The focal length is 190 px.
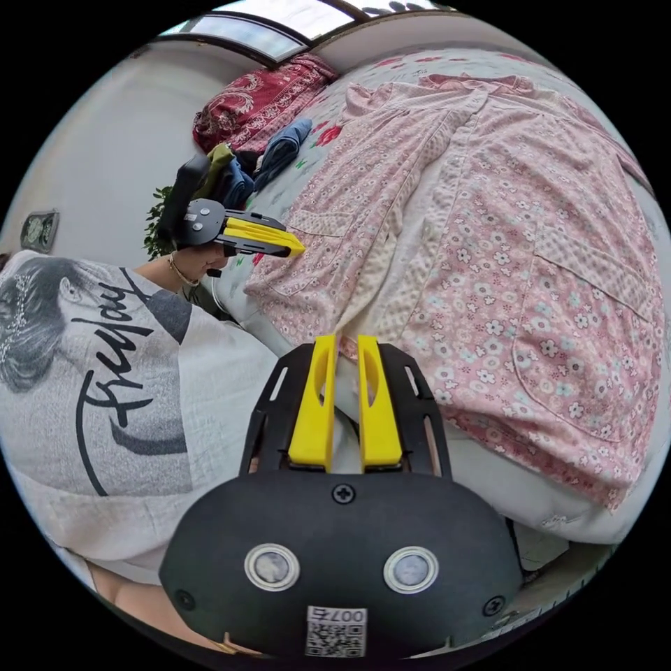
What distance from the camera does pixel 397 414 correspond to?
0.071 m

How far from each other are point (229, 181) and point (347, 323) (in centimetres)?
68.3

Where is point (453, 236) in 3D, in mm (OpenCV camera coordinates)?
(92, -84, 125)

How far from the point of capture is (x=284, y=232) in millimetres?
236

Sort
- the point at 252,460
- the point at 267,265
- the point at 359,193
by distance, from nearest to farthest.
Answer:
the point at 252,460, the point at 359,193, the point at 267,265

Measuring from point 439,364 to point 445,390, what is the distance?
0.019 m

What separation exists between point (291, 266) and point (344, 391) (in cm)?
18.9

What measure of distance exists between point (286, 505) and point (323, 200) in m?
0.324

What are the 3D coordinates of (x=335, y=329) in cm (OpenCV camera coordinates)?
(-0.1, -1.3, 18.3)

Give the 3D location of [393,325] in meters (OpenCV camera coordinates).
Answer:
(0.045, -0.014, 0.151)

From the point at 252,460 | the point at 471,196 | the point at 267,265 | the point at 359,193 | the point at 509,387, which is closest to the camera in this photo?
the point at 252,460

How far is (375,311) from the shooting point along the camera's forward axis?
0.542ft

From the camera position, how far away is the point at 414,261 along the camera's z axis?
0.151 m

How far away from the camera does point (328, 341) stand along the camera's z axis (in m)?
0.111

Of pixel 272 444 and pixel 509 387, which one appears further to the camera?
pixel 509 387

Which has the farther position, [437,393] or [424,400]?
[437,393]

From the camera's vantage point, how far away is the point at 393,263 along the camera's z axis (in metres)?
0.164

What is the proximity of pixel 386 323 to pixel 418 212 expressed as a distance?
0.379ft

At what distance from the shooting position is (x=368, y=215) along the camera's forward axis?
0.177 meters

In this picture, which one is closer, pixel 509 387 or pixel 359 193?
pixel 509 387

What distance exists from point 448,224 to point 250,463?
0.662 feet

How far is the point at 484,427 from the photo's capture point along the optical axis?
0.332 feet

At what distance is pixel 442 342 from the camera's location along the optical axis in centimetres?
12.4
